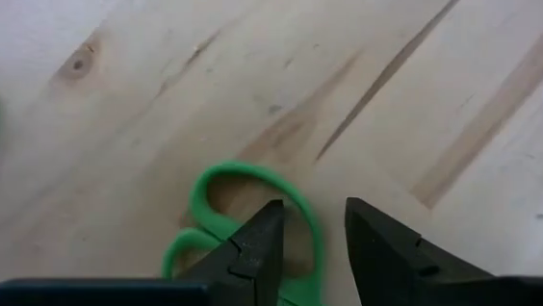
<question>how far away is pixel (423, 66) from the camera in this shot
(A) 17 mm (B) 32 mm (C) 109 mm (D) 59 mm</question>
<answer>C</answer>
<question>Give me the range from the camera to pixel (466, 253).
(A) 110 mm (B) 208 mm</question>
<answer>A</answer>
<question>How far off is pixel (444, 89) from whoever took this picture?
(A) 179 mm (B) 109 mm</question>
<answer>B</answer>
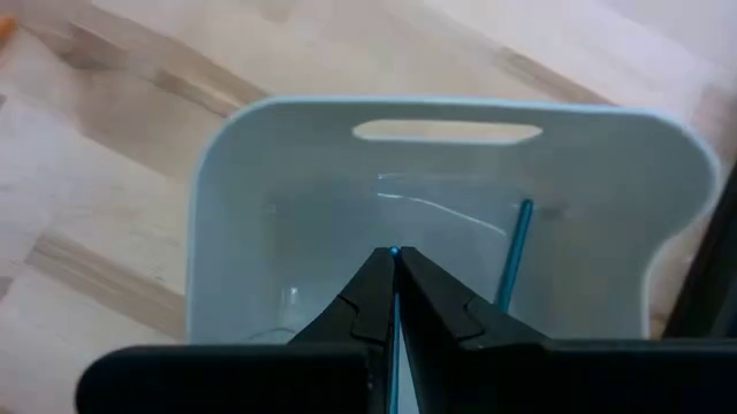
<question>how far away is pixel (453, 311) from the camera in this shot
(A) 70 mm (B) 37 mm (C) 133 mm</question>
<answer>A</answer>
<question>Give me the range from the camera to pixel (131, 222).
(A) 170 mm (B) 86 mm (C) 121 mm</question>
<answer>A</answer>
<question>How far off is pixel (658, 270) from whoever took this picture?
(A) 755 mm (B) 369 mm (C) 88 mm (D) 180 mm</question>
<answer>D</answer>
